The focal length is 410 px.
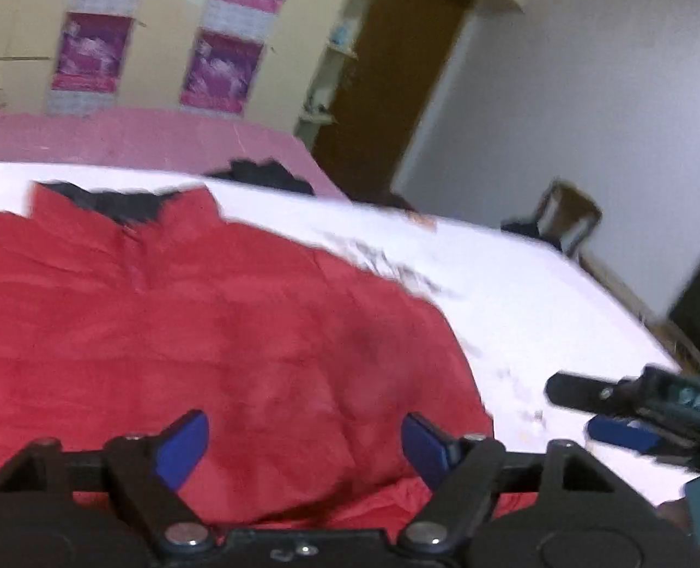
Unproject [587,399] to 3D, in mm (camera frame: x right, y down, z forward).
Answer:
(124, 55, 178)

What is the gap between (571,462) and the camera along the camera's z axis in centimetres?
8.0

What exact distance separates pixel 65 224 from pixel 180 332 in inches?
5.87

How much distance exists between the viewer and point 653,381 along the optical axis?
14.3 cm

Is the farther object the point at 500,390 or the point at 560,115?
the point at 560,115

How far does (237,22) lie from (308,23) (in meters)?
0.39

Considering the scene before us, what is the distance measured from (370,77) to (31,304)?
116.42 inches

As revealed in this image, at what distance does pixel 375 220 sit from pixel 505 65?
8.609 feet

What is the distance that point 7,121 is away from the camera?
3.671 ft

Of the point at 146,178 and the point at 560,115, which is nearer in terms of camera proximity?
the point at 146,178

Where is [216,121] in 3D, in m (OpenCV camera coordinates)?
(-0.610, -0.786, 1.753)

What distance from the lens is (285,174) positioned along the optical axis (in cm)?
119.7

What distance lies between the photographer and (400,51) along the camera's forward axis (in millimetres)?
2651

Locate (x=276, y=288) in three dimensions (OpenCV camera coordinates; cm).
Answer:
(-6.0, 0.3, 33.4)

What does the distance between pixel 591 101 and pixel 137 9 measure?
2.52 m

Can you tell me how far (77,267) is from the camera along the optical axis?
0.24 metres

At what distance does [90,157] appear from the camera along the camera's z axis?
102.2cm

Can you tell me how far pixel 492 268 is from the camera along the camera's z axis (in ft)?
2.21

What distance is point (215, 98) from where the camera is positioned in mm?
2043

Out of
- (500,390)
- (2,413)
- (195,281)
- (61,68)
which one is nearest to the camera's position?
(2,413)

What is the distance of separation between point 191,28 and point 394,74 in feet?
5.08

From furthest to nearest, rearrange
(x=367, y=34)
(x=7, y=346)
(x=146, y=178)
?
(x=367, y=34) > (x=146, y=178) > (x=7, y=346)

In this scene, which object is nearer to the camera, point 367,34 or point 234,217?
point 234,217
